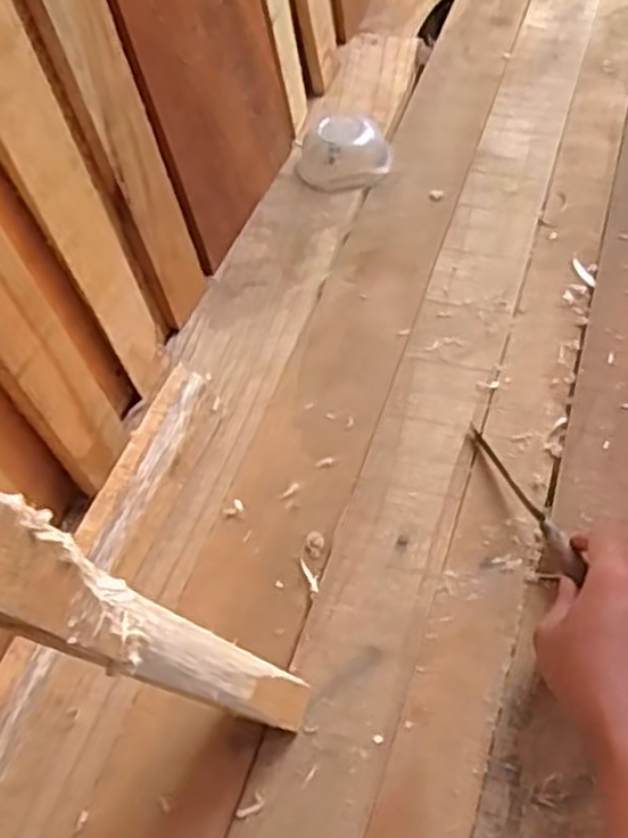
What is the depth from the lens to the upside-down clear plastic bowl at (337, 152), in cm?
88.0
